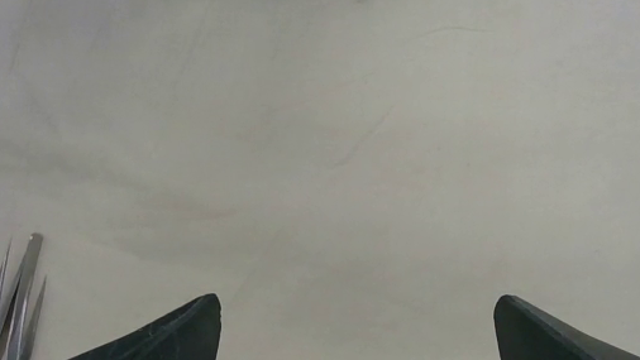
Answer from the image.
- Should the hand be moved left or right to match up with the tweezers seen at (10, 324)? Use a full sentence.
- Aligning the TCP with the tweezers seen at (10, 324) requires a shift to the left.
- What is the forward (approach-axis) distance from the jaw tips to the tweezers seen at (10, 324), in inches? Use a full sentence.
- The approach depth from the fingertips to the tweezers seen at (10, 324) is about 3.8 in.
